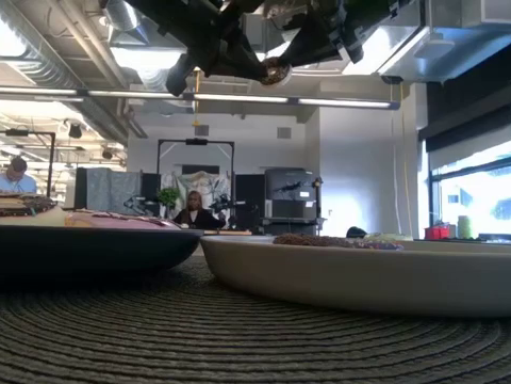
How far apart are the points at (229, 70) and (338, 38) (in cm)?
14.5
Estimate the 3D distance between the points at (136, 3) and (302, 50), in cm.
20.2
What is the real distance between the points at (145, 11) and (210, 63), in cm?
9.4
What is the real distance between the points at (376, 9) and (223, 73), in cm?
18.7
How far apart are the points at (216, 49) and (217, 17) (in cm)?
4.8
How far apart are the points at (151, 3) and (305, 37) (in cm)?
18.7
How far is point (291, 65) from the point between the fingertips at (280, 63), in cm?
1.4
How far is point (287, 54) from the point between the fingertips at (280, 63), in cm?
2.1
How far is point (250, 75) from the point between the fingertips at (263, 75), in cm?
2.2
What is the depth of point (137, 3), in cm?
37.4
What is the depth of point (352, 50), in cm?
50.3
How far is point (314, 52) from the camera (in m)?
0.427
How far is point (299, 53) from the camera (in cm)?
43.6
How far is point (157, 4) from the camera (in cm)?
37.1
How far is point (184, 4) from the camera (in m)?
0.369
